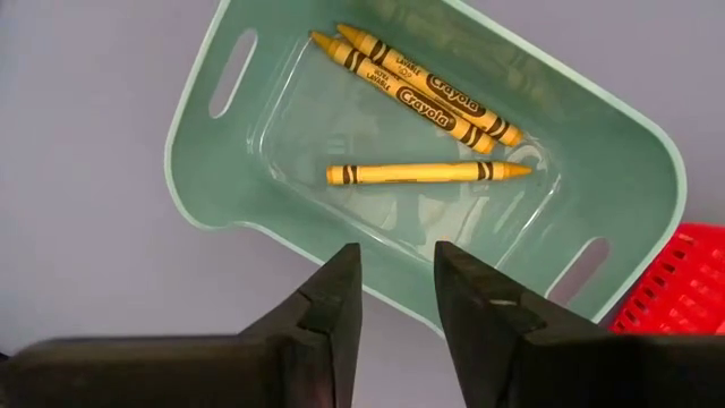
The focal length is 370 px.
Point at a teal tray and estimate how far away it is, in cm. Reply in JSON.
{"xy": [204, 125], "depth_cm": 13.2}
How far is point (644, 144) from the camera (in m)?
0.114
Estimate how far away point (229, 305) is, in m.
0.205
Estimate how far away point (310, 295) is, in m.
0.072
